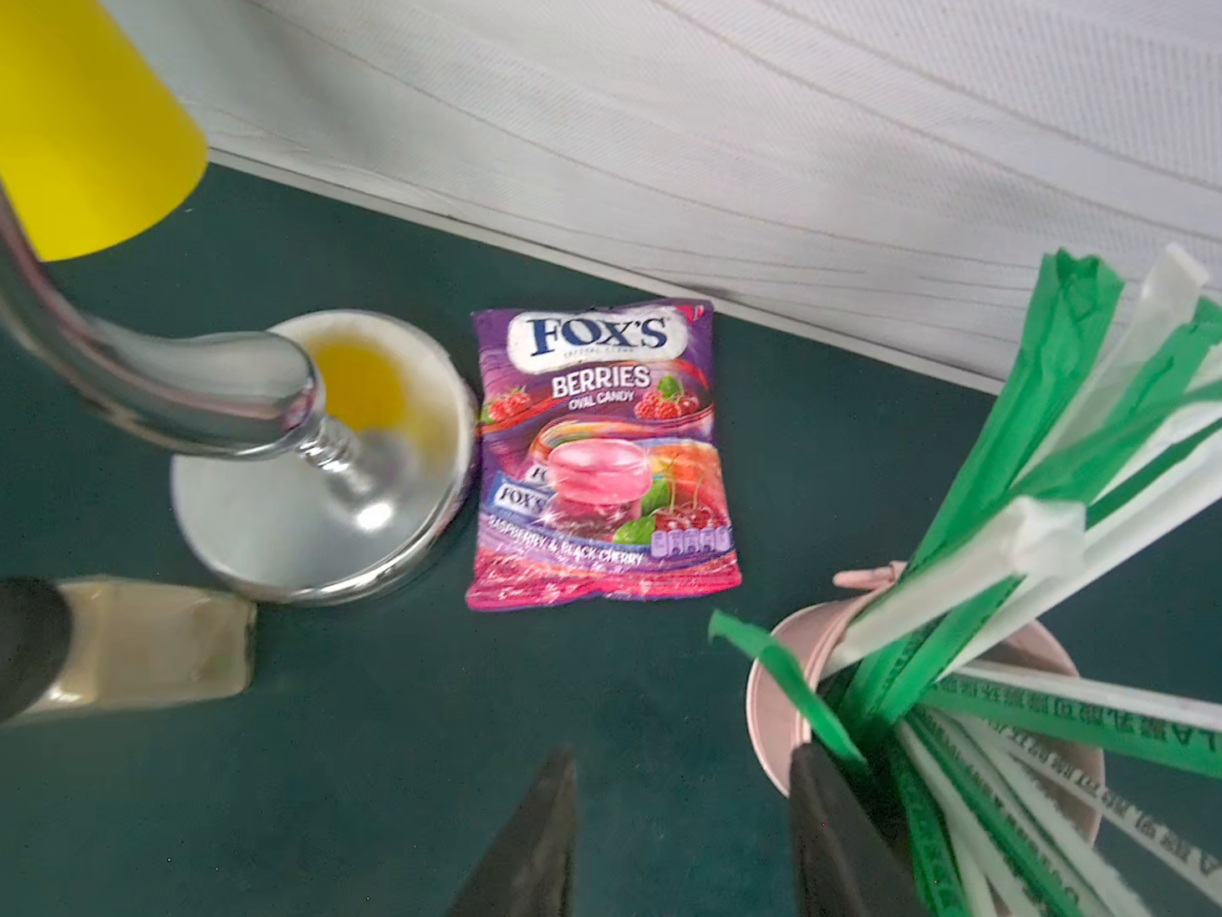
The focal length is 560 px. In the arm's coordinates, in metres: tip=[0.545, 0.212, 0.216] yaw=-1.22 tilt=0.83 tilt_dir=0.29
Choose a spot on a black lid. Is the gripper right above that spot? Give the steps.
Black lid: pixel (19, 629)
Where the gripper would land: (646, 725)
Gap right in the image ≈ -0.203 m
Gap up in the image ≈ 0.030 m
Image right, in the arm's axes = (cos(yaw), sin(yaw)) = (cos(-1.22), sin(-1.22)) = (0.344, -0.939)
Image up, in the arm's axes = (-sin(yaw), cos(yaw)) = (0.939, 0.344)
Move = gap right * image right + gap up * image up = -0.203 * (0.344, -0.939) + 0.030 * (0.939, 0.344) = (-0.042, 0.201) m
New position = tip + move = (0.545, 0.212) + (-0.042, 0.201) = (0.503, 0.413) m
Length of the move = sqrt((-0.042)^2 + 0.201^2) = 0.205 m
Lined up (within 0.02 m)? 0.205 >= 0.02, so no
